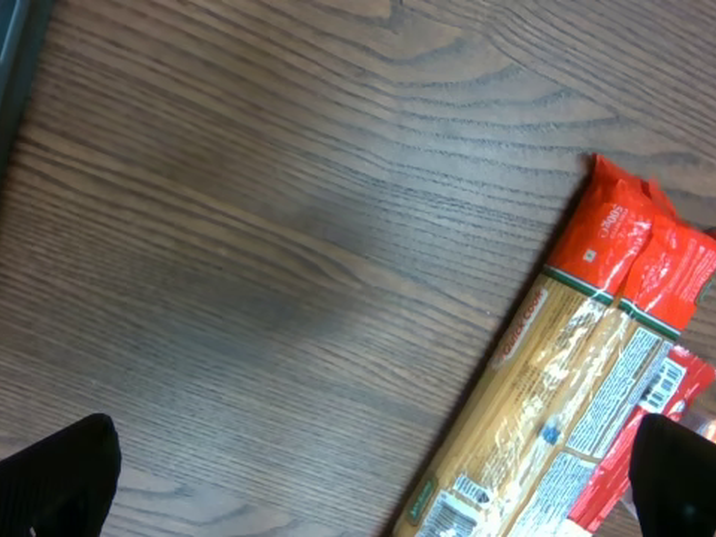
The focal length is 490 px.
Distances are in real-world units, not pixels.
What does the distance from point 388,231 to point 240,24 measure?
12.6 cm

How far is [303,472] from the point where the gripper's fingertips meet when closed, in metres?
0.214

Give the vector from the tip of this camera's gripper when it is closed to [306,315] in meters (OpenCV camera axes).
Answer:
(-0.029, -0.008, 0.173)

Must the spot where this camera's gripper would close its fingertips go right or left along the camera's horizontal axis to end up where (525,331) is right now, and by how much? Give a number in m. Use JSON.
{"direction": "right", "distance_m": 0.090}

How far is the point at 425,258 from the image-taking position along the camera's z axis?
0.267 meters

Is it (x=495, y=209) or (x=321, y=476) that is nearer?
(x=495, y=209)

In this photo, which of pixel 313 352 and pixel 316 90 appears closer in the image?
pixel 316 90

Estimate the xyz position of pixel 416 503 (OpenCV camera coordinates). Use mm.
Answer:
(34, 137, 280)

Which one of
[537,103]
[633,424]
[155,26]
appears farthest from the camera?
[633,424]

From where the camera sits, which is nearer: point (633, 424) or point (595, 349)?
point (595, 349)

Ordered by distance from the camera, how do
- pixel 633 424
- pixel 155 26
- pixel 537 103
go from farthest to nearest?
1. pixel 633 424
2. pixel 537 103
3. pixel 155 26

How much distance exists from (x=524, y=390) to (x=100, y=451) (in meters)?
0.217

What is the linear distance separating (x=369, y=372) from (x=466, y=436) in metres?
0.065

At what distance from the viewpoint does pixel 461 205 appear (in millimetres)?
263

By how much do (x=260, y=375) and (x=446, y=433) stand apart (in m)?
0.116

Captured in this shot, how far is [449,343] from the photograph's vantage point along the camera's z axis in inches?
10.96

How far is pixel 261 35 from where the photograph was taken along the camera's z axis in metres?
0.238

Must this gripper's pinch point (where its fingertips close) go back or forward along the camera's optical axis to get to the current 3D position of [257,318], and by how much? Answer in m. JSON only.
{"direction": "forward", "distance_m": 0.171}

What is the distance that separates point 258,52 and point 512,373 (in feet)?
0.691

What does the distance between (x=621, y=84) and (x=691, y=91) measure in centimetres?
4.2

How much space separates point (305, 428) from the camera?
0.282 m

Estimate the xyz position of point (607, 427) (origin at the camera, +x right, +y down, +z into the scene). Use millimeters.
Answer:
(137, 87, 261)

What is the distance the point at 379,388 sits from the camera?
0.280 metres

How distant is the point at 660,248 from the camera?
0.242m

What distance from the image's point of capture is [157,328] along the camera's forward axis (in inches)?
10.37

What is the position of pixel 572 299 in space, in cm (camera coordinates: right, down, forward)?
(11.1, 1.6, 24.9)

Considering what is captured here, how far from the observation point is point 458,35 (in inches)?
9.64
